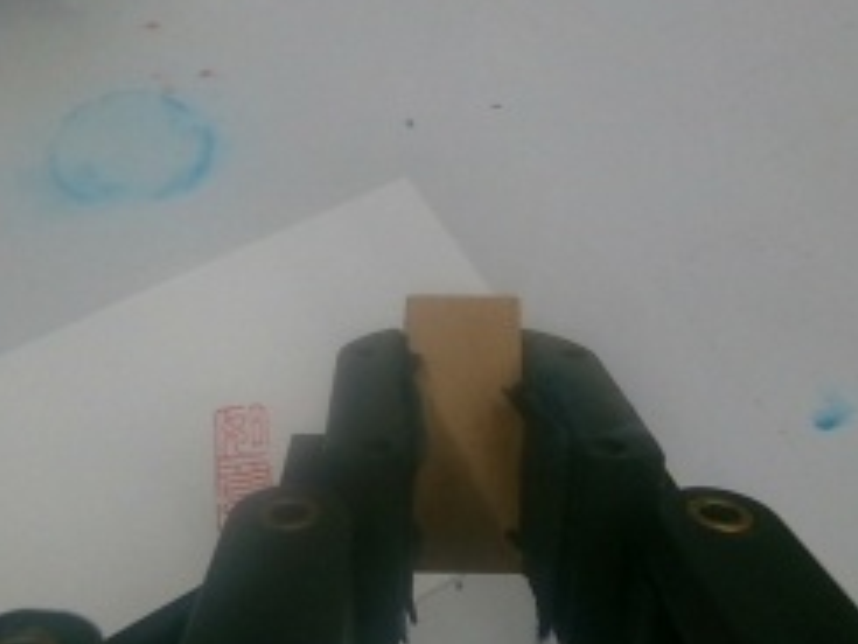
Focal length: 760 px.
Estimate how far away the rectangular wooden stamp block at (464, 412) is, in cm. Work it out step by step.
Physical size ≈ 3.7 cm
Opposite edges: (464, 295), (464, 572)
Size in the image = 572 − 295 = 277 px
Depth = focal length × physical size / size in the image = 760 × 3.7 / 277 = 10.2 cm
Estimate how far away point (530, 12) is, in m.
0.260
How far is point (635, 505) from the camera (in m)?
0.077
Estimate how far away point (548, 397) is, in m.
0.090
